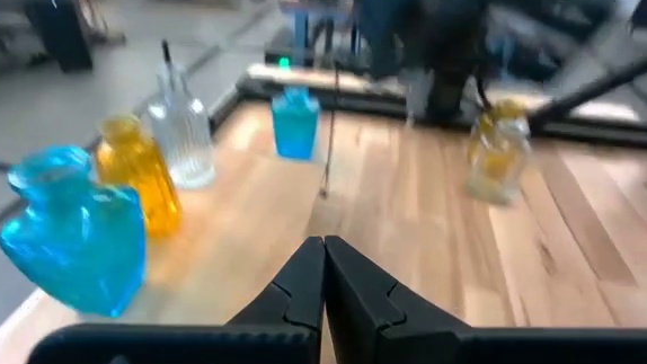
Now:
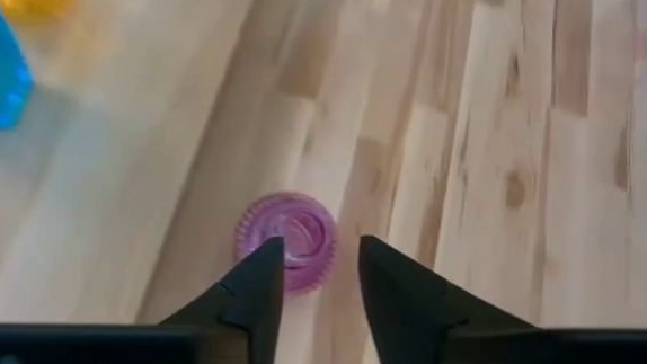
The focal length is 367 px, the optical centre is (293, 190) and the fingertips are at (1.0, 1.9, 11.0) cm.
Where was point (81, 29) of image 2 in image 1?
[184, 242]
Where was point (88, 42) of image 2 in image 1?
[189, 249]
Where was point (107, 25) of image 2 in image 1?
[205, 238]
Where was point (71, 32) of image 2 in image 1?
[177, 245]
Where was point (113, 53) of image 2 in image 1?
[207, 256]
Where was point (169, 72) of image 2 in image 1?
[251, 266]
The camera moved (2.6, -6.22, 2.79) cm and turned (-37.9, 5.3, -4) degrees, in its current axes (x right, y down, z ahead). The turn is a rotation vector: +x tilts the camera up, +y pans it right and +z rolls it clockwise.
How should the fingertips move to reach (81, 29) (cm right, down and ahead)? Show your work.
In image 1: (184, 242)
Lens distortion: small
With the camera's turn undone = (184, 242) rotated by (37.9, -5.3, 4) degrees = (130, -35)
Disparity in y = -35 - 29 = -64 px
Pixels from centre = -35 - 190 = -225 px
Depth = (focal length × move down - pixels from centre × move ahead) / disparity = (367 × (-6.22) - (-225) × 2.79) / (-64) = (-2282.74 - (-627.75)) / (-64) = -1654.99 / (-64) = 25.9 cm
Right of the camera ≈ -15.2 cm
Down from the camera ≈ -11.5 cm
Offset = (right, down, depth) - fingertips = (-15.2, -11.5, 25.9) - (1.0, 1.9, 11.0) = (-16.2, -13.4, 14.9) cm
If I closed now, would that point be between the fingertips? no
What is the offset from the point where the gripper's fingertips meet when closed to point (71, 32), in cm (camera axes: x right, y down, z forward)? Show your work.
In image 1: (177, 245)
Lens distortion: small
With the camera's turn undone = (177, 245) rotated by (37.9, -5.3, 4) degrees = (122, -32)
Disparity in y = -32 - 32 = -64 px
Pixels from centre = -32 - 190 = -222 px
Depth = (focal length × move down - pixels from centre × move ahead) / disparity = (367 × (-6.22) - (-222) × 2.79) / (-64) = (-2282.74 - (-619.38)) / (-64) = -1663.36 / (-64) = 26.0 cm
Right of the camera ≈ -16.0 cm
Down from the camera ≈ -11.3 cm
Offset = (right, down, depth) - fingertips = (-16.0, -11.3, 26.0) - (1.0, 1.9, 11.0) = (-17.0, -13.2, 15.0) cm
If I closed now, would that point be between the fingertips? no
